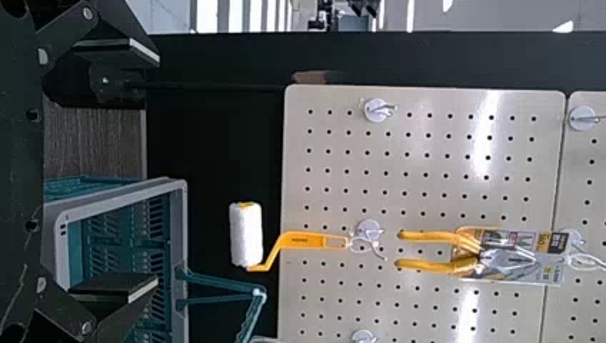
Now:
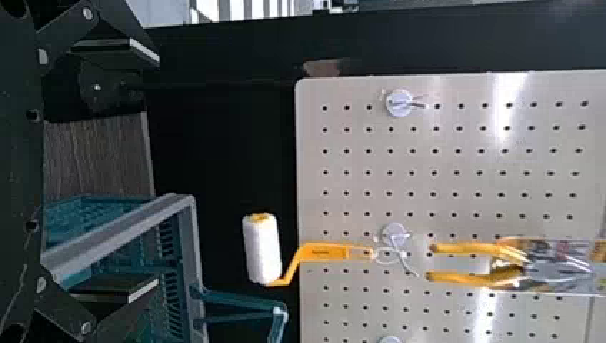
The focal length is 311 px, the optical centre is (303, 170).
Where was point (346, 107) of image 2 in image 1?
[329, 112]
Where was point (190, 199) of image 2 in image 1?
[183, 183]
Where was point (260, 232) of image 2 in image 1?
[245, 218]
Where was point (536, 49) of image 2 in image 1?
[494, 72]
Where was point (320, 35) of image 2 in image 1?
[310, 49]
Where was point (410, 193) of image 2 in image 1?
[384, 192]
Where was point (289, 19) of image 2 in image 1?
[283, 34]
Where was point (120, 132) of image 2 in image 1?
[120, 124]
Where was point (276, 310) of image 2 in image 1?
[255, 292]
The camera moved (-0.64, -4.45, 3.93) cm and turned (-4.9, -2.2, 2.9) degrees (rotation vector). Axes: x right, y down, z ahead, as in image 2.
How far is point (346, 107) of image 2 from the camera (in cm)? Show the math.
Same point in image 1: (329, 112)
Lens distortion: small
Corrected for the turn = (329, 112) rotated by (4.9, 2.2, -2.9) degrees = (338, 82)
Disparity in y = 82 - 107 = -25 px
Pixels from centre = 82 - 170 = -88 px
Depth = (focal length * move down - pixels from centre * move ahead) / disparity = (311 * (-4.45) - (-88) * 3.93) / (-25) = (-1383.95 - (-345.84)) / (-25) = -1038.11 / (-25) = 41.5 cm
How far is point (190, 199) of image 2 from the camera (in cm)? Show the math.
Same point in image 1: (183, 183)
Lens distortion: small
Corrected for the turn = (183, 183) rotated by (4.9, 2.2, -2.9) degrees = (197, 162)
Disparity in y = 162 - 199 = -37 px
Pixels from centre = 162 - 170 = -8 px
Depth = (focal length * move down - pixels from centre * move ahead) / disparity = (311 * (-4.45) - (-8) * 3.93) / (-37) = (-1383.95 - (-31.44)) / (-37) = -1352.51 / (-37) = 36.6 cm
